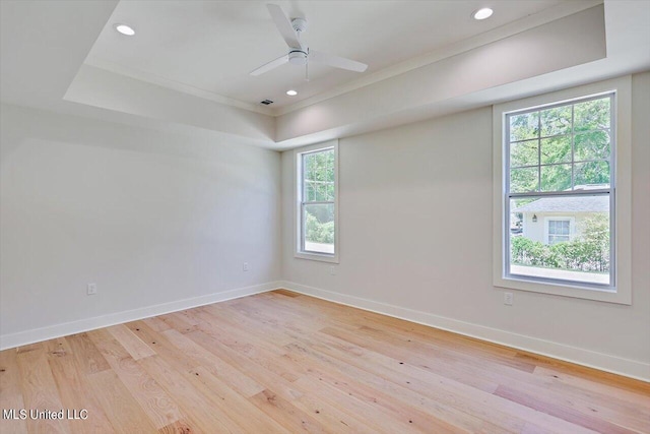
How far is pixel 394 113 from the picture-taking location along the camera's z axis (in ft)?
11.4

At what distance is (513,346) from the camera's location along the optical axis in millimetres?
3061

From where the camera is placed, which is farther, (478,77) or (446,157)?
(446,157)

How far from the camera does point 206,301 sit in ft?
15.0

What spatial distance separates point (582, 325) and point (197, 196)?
4495 mm

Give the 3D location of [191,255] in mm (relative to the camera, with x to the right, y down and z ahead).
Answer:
(-1838, 531, 4434)

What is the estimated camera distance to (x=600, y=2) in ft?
7.44

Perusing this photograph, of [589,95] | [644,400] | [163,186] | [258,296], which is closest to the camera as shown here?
[644,400]

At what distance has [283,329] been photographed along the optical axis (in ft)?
11.6

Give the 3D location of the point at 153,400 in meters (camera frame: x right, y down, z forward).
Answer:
(-1.17, 1.26, 2.21)

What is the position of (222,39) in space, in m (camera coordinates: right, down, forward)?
(-0.89, -1.55, 2.82)

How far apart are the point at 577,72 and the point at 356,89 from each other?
2.05 metres

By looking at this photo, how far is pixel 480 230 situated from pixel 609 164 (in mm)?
1141

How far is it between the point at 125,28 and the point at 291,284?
155 inches

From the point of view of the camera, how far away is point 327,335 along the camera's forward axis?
3.37 meters

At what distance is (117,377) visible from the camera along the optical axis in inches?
98.7

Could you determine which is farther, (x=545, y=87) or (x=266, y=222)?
(x=266, y=222)

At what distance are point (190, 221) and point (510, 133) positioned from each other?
13.0 ft

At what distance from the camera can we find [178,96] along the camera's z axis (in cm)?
379

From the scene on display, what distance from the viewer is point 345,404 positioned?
218cm

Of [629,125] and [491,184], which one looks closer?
[629,125]

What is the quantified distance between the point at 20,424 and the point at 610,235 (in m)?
4.41

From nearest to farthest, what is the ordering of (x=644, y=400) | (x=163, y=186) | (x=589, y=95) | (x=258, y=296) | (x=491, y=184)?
(x=644, y=400)
(x=589, y=95)
(x=491, y=184)
(x=163, y=186)
(x=258, y=296)
